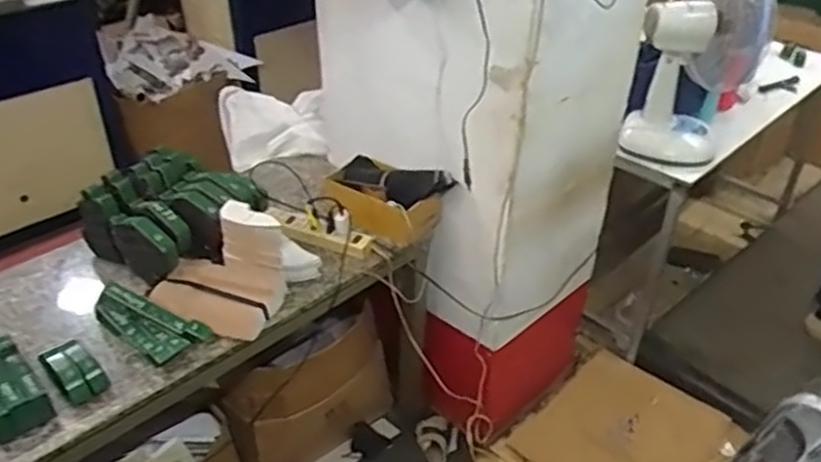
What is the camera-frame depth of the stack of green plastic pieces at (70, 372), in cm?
135.5
